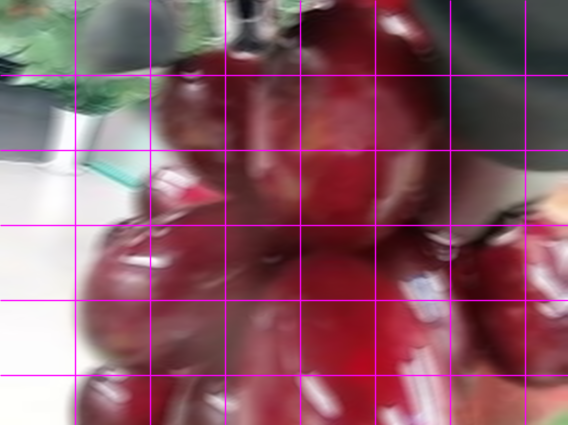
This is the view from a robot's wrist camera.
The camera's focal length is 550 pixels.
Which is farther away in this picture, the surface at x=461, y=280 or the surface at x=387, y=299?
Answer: the surface at x=461, y=280
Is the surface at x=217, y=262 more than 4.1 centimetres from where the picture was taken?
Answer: yep
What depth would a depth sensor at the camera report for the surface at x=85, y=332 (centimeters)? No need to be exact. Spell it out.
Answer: nine centimetres
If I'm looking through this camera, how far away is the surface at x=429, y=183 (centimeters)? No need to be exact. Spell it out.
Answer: eight centimetres
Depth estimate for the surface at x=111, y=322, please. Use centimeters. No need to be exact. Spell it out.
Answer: eight centimetres
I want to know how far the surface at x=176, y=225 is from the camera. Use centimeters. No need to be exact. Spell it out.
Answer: nine centimetres
